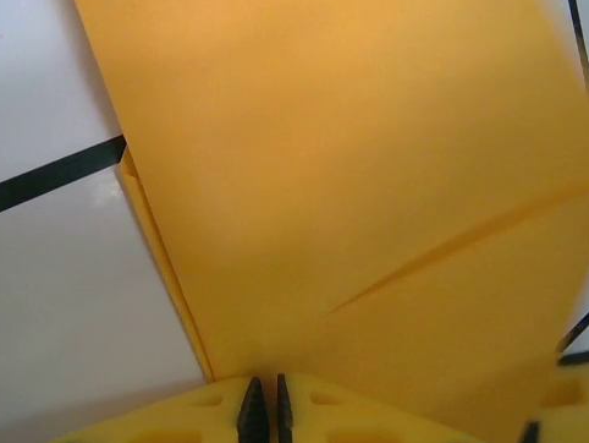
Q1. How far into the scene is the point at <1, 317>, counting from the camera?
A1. 6.9 cm.

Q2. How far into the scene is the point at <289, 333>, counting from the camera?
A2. 9.5 cm.

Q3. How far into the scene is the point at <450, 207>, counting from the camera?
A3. 11.8 cm.

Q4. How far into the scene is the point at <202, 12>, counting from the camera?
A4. 8.2 cm.

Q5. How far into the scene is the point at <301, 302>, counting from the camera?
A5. 9.6 cm.

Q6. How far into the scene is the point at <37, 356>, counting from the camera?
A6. 7.3 cm.

